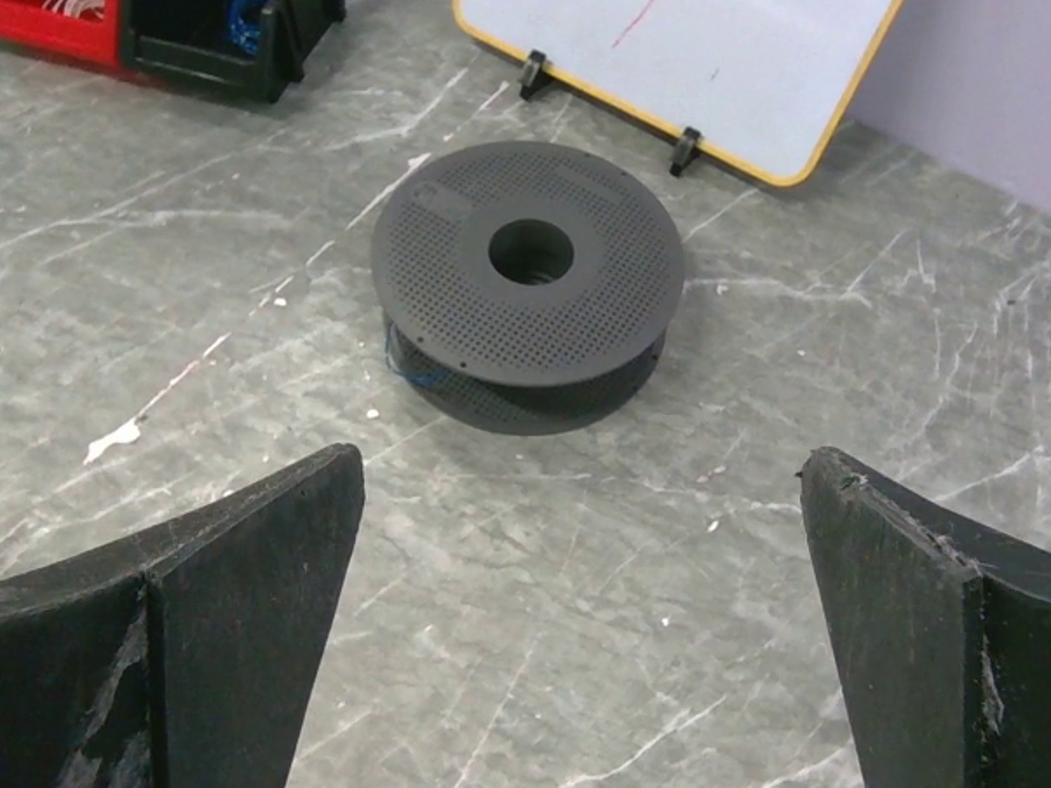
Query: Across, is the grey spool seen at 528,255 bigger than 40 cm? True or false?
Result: False.
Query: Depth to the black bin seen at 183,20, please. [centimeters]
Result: It's 63.3 cm away.
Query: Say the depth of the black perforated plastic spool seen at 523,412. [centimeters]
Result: I'd say 48.6 cm.
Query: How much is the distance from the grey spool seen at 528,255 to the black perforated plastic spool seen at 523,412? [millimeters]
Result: About 109 mm.
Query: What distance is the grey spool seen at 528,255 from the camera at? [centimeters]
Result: Roughly 51.5 cm.
